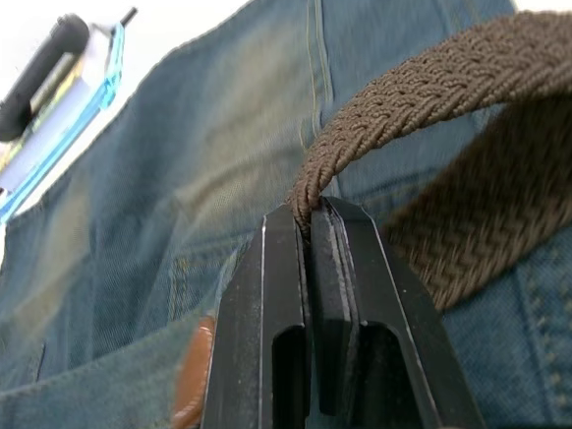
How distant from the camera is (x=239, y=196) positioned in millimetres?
198

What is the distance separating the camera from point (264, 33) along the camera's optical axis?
0.269 m

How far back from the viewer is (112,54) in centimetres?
55.5

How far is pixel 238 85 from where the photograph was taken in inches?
10.26

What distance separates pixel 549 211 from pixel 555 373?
3.9 centimetres

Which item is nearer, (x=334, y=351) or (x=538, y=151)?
(x=334, y=351)

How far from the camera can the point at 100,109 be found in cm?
51.3

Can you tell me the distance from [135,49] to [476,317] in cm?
57.6

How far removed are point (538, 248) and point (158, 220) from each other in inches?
8.18

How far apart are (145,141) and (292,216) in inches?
10.60

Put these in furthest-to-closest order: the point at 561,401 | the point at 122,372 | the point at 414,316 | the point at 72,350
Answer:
1. the point at 72,350
2. the point at 122,372
3. the point at 561,401
4. the point at 414,316

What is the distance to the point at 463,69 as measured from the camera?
0.071 m

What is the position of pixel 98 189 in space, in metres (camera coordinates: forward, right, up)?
(0.353, -0.172, 0.023)

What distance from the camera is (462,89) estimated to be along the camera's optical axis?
7.0 cm

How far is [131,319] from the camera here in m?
0.220

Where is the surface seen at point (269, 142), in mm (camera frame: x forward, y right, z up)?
(202, -9, 38)

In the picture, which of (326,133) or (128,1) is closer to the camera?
(326,133)

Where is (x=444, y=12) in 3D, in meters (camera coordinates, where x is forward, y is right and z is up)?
(0.158, 0.067, 0.085)

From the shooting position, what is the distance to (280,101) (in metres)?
0.214

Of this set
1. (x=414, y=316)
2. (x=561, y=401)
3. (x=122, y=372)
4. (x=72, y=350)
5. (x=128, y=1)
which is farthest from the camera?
(x=128, y=1)

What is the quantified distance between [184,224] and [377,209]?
12.3 centimetres

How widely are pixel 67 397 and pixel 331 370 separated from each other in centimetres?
21.0
